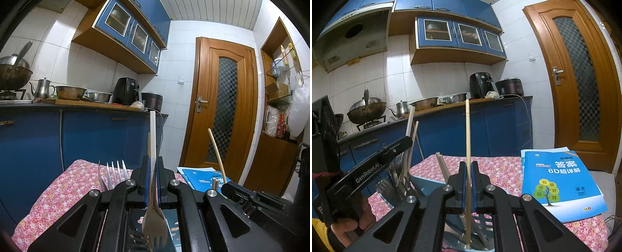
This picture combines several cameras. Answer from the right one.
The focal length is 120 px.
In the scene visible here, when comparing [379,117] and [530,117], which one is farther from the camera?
[530,117]

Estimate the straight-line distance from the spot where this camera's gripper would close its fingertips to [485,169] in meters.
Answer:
0.231

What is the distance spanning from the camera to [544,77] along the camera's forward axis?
0.970m

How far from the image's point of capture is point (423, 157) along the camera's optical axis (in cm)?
60.7

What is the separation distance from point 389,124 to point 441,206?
544mm

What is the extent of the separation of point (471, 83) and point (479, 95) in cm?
16.4

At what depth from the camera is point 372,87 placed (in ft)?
2.455

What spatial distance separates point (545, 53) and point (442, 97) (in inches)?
46.36

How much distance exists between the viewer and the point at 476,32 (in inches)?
37.04

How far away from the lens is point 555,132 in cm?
103.5

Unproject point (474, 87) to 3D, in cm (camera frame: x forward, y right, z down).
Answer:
(108.8, 6.6, -45.9)

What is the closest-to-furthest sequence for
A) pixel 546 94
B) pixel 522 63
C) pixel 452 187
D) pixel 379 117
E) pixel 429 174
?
pixel 452 187, pixel 429 174, pixel 379 117, pixel 546 94, pixel 522 63

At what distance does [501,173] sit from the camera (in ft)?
1.005

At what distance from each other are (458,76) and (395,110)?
0.771m

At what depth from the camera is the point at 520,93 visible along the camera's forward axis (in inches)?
45.83

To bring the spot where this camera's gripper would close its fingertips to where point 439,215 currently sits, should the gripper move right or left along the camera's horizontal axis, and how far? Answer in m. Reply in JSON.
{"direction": "left", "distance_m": 0.017}

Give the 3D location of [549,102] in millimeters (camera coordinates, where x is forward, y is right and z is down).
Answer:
(1036, 886, -355)

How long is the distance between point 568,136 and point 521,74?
2.904 ft

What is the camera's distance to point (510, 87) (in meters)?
1.125

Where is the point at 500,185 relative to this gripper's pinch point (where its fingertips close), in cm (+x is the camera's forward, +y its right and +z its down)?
(13.0, 7.9, 8.5)

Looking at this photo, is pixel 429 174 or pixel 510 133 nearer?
pixel 429 174

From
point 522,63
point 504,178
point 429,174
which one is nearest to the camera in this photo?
point 504,178

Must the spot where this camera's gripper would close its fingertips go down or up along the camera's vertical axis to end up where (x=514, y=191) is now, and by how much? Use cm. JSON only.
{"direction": "down", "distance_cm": 8.9}

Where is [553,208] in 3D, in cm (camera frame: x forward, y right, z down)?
(13.4, 14.8, 12.7)

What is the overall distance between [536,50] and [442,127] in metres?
1.295

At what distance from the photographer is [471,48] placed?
927 mm

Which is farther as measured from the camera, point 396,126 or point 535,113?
point 535,113
